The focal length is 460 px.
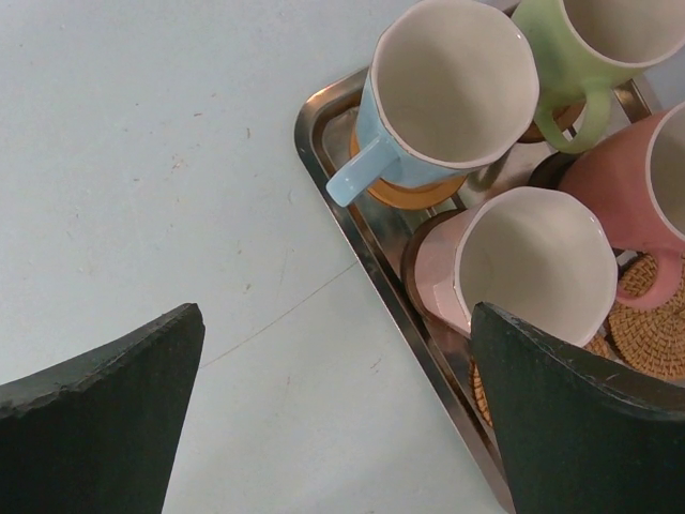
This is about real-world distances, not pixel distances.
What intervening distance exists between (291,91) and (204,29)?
0.07 meters

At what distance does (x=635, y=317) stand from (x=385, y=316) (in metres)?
0.19

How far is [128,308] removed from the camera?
0.31 meters

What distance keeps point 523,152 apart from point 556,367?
0.29 meters

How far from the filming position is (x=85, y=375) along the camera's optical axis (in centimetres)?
8.6

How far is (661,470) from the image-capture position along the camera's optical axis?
63 mm

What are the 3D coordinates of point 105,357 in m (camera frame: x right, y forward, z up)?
(-0.051, 0.097, -0.021)

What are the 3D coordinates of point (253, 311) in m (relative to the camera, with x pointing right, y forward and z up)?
(-0.063, 0.322, -0.038)

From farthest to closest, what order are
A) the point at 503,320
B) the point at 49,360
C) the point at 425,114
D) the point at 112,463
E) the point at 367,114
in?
the point at 49,360
the point at 425,114
the point at 367,114
the point at 503,320
the point at 112,463

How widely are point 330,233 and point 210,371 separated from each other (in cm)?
12.7

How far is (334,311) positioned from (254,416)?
0.302ft

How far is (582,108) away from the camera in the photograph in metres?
0.34

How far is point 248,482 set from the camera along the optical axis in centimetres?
31.8

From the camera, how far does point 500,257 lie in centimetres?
25.9

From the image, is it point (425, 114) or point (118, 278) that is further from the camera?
point (118, 278)

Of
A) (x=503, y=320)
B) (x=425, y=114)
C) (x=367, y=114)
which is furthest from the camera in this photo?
(x=425, y=114)

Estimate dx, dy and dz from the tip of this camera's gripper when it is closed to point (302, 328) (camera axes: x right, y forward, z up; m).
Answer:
(-0.026, 0.176, -0.032)

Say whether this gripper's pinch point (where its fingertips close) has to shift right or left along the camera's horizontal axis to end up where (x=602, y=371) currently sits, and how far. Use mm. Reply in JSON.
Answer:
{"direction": "right", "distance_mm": 53}

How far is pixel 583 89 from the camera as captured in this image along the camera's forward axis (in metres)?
0.26

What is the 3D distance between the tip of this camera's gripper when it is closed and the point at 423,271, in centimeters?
14.6

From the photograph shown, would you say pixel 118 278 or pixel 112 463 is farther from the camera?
pixel 118 278

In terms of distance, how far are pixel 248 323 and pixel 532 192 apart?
0.20 meters

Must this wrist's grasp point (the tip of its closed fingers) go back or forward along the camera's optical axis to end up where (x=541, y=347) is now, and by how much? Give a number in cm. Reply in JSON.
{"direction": "back", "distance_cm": 4.6}

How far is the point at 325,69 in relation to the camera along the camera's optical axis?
33.3cm

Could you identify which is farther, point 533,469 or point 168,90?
point 168,90

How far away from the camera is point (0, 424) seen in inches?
2.38

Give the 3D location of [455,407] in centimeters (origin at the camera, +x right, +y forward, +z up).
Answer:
(8.0, 32.6, -10.7)
